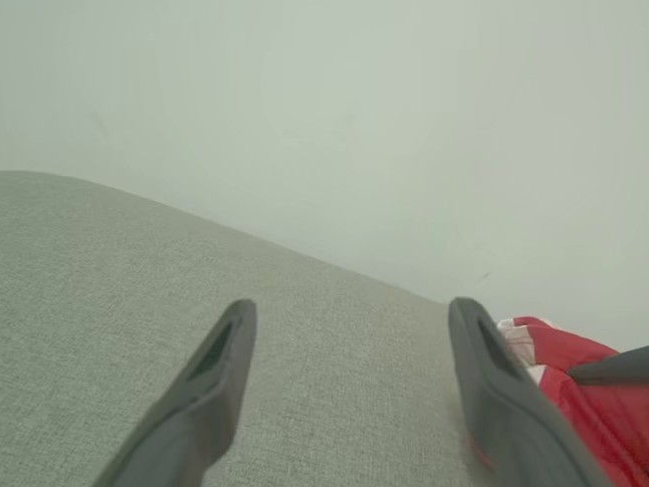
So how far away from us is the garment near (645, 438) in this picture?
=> 24.8 centimeters
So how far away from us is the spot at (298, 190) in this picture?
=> 69.2 centimeters
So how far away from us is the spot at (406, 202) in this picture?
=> 68.7 centimeters
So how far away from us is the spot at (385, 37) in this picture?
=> 62.5 centimeters
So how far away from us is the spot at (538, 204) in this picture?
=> 67.4 centimeters
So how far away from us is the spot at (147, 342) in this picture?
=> 30.2 centimeters
